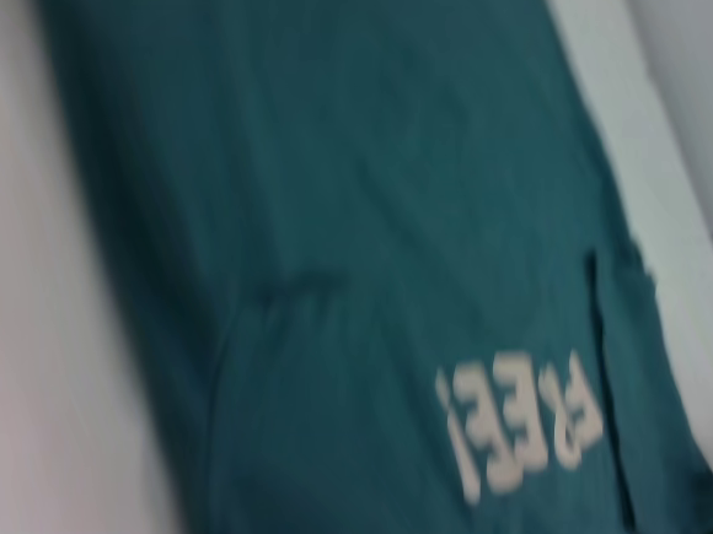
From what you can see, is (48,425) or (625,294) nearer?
(48,425)

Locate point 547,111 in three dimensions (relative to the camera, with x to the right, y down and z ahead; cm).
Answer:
(14.1, -11.6, 55.9)

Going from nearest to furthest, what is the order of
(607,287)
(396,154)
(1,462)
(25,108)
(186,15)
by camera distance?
(1,462) < (25,108) < (186,15) < (396,154) < (607,287)

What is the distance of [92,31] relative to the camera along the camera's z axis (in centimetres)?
23.8

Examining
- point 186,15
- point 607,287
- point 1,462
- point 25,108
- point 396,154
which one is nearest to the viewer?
point 1,462

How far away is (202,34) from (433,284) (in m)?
0.149

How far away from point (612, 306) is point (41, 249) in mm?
404

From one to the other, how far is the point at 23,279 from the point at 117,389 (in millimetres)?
39

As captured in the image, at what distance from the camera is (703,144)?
35.96 inches

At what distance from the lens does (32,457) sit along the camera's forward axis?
185 mm

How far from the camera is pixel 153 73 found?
25.0 cm

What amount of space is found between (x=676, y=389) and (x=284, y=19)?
0.372 m

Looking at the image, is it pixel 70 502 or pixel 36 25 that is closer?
pixel 70 502

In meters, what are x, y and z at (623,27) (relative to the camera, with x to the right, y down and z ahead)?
(0.316, -0.283, 0.898)

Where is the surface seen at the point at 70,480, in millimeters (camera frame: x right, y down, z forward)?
(-72, 54, 191)

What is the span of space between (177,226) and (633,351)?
0.374 meters

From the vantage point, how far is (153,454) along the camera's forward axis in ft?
0.689

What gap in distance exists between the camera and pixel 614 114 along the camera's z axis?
0.720m

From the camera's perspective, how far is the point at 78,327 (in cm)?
20.5

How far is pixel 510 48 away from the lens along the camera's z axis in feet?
1.786

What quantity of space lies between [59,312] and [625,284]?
428 millimetres

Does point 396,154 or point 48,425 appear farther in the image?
point 396,154

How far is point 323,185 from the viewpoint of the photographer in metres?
0.306
